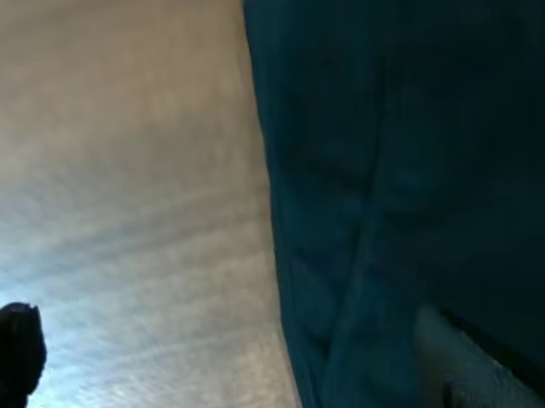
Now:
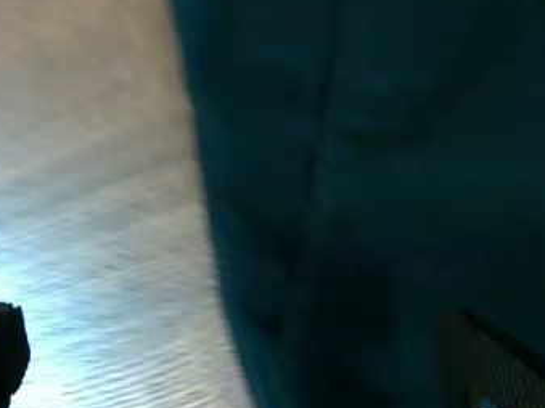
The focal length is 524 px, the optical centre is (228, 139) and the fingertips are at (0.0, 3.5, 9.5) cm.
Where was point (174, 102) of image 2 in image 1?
[255, 176]
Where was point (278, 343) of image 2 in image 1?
[328, 361]
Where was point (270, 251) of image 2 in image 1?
[325, 291]
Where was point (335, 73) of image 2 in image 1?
[378, 167]
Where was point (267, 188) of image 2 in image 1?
[323, 245]
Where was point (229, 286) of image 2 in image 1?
[288, 316]
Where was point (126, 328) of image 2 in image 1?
[206, 343]
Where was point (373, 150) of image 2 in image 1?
[405, 225]
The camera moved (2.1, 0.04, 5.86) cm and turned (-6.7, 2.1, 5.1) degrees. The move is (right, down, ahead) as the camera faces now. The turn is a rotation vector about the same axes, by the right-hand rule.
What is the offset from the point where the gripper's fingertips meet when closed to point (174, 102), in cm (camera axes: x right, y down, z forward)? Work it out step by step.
In image 1: (255, 176)
Lens distortion: small
Corrected for the turn = (255, 176) rotated by (6.7, -2.1, -5.1) degrees = (236, 113)
Parallax in x = 236 − 174 = 62 px
Pixels from centre = 236 − 228 = 8 px
Depth = (focal length × move right − pixels from centre × move ahead) / parallax = (524 × 2.1 − 8 × 5.86) / 62 = (1100.4 − 46.88) / 62 = 1053.52 / 62 = 17.0 cm
Right of the camera = (x − centre x) × depth / focal length = (174 − 228) × 17.0 / 524 = -1.8 cm
Down from the camera = (y − centre y) × depth / focal length = (102 − 139) × 17.0 / 524 = -1.2 cm
Offset = (right, down, depth) − fingertips = (-1.8, -1.2, 17.0) − (0.0, 3.5, 9.5) = (-1.8, -4.7, 7.5) cm
Between the fingers? no
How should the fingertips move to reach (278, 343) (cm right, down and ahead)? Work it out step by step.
In image 1: (328, 361)
Lens distortion: small
Corrected for the turn = (328, 361) rotated by (6.7, -2.1, -5.1) degrees = (320, 282)
Parallax in y = 282 − 343 = -61 px
Pixels from centre = 282 − 139 = 143 px
Depth = (focal length × move down − pixels from centre × move ahead) / parallax = (524 × 0.04 − 143 × 5.86) / (-61) = (20.96 − 837.98) / (-61) = -817.02 / (-61) = 13.4 cm
Right of the camera = (x − centre x) × depth / focal length = (278 − 228) × 13.4 / 524 = 1.3 cm
Down from the camera = (y − centre y) × depth / focal length = (343 − 139) × 13.4 / 524 = 5.2 cm
Offset = (right, down, depth) − fingertips = (1.3, 5.2, 13.4) − (0.0, 3.5, 9.5) = (1.3, 1.7, 3.9) cm
Between the fingers? no
